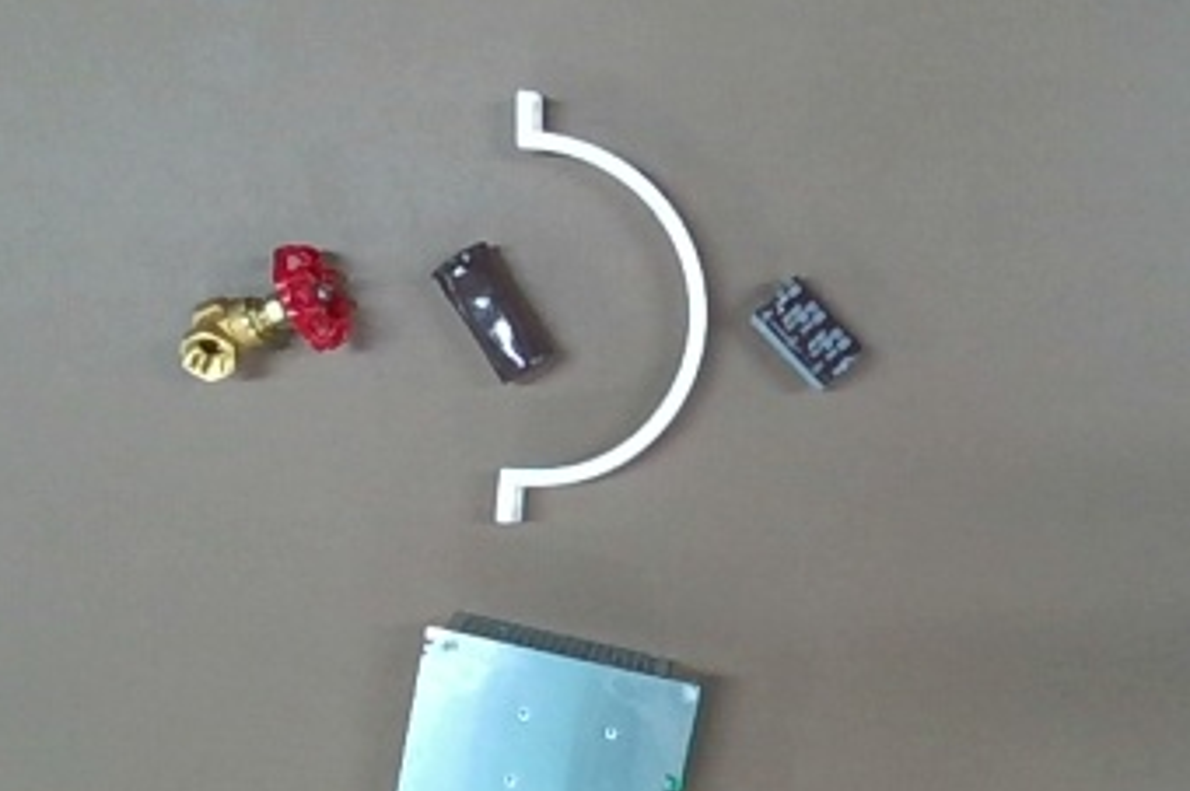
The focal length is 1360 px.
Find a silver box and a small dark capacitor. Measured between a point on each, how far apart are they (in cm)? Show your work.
Silver box: pixel (551, 743), depth ~ 63.2 cm
Small dark capacitor: pixel (474, 274), depth ~ 61.9 cm
Gap across the image ~ 21.9 cm
Depth gap = 63.2 - 61.9 = 1.3 cm
Total distance = sqrt(gap across the image**2 + depth gap**2) = sqrt(21.9**2 + 1.3**2) = 21.9 cm
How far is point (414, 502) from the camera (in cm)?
65.9
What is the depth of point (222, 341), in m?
0.622
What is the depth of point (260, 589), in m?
0.669
